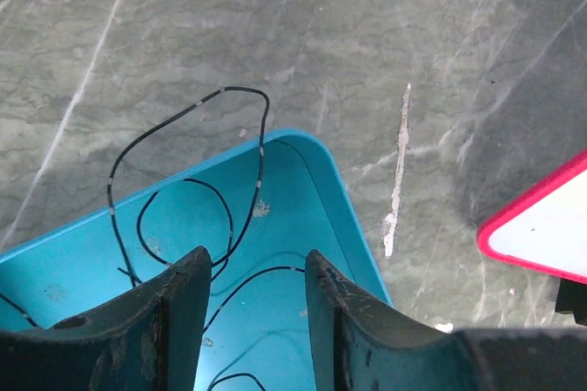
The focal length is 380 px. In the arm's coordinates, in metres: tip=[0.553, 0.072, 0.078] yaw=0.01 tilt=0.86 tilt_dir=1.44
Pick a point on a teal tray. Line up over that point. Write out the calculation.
Teal tray: at (57, 274)
Where the gripper would land: (243, 237)
Gap right in the image ≈ -0.099 m
Gap up in the image ≈ -0.020 m
Image right, in the arm's axes = (cos(yaw), sin(yaw)) = (cos(0.01), sin(0.01)) = (1.000, 0.010)
Image up, in the arm's axes = (-sin(yaw), cos(yaw)) = (-0.010, 1.000)
Move = gap right · image right + gap up · image up = -0.099 · (1.000, 0.010) + (-0.020) · (-0.010, 1.000) = (-0.099, -0.021) m
Goal = tip + move = (0.553, 0.072) + (-0.099, -0.021) = (0.454, 0.051) m
Distance to move = √((-0.099)² + (-0.021)²) = 0.101 m
Lined up to begin with (within 0.02 m)? 0.101 ≥ 0.02, so no
